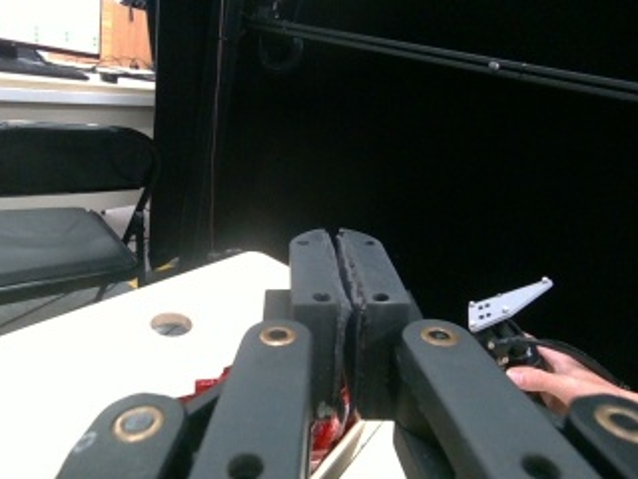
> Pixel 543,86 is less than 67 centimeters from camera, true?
Nope.
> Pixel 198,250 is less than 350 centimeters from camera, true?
Yep.
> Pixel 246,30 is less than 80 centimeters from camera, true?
Nope.
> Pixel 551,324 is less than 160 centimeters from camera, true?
Yep.
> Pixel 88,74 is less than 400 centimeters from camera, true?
Yep.
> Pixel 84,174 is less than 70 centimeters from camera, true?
Nope.
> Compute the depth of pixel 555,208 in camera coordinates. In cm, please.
The z-distance from the camera to pixel 555,208 is 110.5 centimeters.
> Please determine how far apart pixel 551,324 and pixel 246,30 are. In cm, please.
The distance from pixel 551,324 to pixel 246,30 is 128.6 centimeters.
